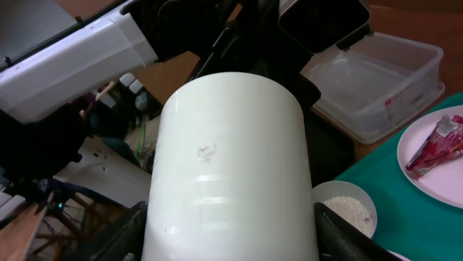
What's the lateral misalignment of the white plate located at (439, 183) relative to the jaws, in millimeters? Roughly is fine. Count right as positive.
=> +322
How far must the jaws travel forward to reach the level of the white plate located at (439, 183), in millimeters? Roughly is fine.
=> 222
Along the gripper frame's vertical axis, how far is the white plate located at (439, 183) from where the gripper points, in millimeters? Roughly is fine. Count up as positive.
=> -154
